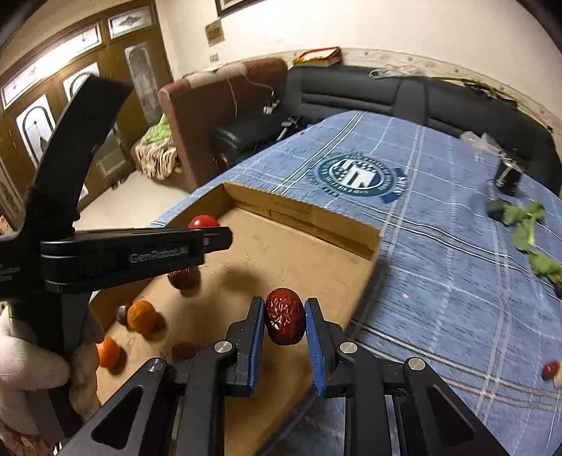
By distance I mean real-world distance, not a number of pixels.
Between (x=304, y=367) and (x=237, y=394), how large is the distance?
0.327ft

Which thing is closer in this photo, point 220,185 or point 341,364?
point 341,364

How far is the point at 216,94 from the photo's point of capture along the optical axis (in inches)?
47.91

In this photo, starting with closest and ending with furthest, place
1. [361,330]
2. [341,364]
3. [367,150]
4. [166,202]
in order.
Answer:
1. [341,364]
2. [361,330]
3. [367,150]
4. [166,202]

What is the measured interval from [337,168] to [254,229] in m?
0.168

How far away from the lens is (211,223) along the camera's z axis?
181mm

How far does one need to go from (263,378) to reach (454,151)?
1.724 ft

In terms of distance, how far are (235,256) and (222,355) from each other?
0.162 metres

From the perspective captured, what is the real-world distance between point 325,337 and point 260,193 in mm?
192

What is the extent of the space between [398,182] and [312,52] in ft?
4.979

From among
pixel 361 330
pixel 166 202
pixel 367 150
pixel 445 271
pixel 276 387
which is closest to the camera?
pixel 276 387

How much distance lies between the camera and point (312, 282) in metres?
0.197

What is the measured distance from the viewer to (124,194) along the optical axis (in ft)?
6.936

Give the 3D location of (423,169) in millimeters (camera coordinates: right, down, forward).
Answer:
(239, -104, 319)

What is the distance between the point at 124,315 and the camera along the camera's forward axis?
0.559ft

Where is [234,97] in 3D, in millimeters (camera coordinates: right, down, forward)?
(-308, -879, 1307)

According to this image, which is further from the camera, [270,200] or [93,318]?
[270,200]

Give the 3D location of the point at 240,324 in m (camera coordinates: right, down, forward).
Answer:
(-0.018, 0.042, 0.092)

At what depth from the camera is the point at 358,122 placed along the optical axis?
46.5 centimetres

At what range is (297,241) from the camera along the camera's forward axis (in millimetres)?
234

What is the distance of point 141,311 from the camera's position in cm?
16.3

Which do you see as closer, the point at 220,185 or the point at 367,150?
the point at 220,185

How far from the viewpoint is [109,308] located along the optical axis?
0.595ft
